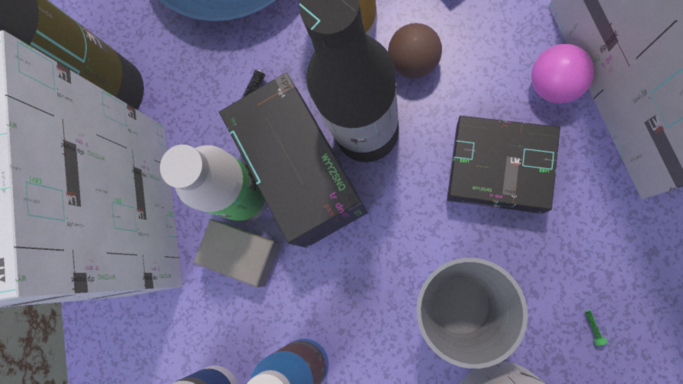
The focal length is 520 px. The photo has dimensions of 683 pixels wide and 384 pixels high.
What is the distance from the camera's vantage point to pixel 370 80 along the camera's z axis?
31.8cm

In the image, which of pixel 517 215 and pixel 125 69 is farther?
pixel 125 69

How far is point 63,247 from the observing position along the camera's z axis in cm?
32.4

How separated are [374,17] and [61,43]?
10.37 inches

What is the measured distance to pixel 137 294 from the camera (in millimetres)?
482

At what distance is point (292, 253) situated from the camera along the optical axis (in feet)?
1.55

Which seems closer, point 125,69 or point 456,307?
point 456,307

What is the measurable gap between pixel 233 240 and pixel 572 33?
13.68 inches

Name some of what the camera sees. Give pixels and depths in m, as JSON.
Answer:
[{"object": "bottle", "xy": [351, 79], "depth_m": 0.309}, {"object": "ball", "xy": [562, 73], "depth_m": 0.420}, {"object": "bolt", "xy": [595, 329], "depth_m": 0.425}]

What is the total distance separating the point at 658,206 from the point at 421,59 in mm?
237

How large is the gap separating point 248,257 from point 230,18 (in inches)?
8.73

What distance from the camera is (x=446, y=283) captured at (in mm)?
448

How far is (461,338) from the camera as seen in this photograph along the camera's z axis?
423mm

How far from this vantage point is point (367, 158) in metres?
0.46

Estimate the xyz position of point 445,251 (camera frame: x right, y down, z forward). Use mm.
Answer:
(92, 53, 456)

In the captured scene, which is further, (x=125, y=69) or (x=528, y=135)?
(x=125, y=69)

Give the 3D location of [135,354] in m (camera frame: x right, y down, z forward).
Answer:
(-0.191, 0.151, 0.478)

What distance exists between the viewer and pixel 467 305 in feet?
1.45
